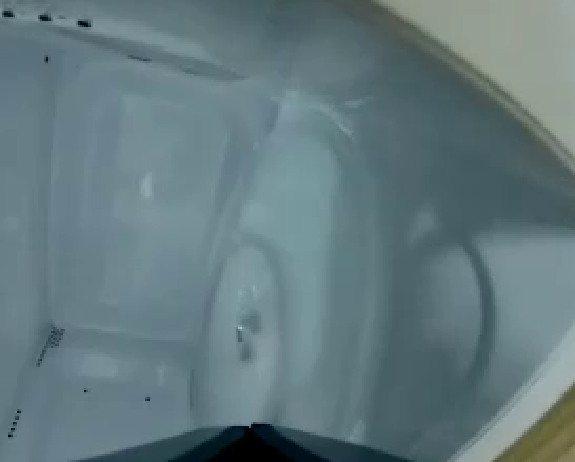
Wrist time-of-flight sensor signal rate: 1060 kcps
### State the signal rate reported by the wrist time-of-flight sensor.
The wrist time-of-flight sensor reports a signal rate of 1060 kcps.

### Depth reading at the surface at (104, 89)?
0.215m

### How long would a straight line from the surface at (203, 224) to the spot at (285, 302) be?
0.153m

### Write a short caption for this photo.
A gripper's view into a pale, glossy enclosure with small dark holes in its walls.

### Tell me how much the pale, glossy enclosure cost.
The photo can't show its cost.

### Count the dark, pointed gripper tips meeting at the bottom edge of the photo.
There are two dark gripper tips.

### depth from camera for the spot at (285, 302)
0.165m

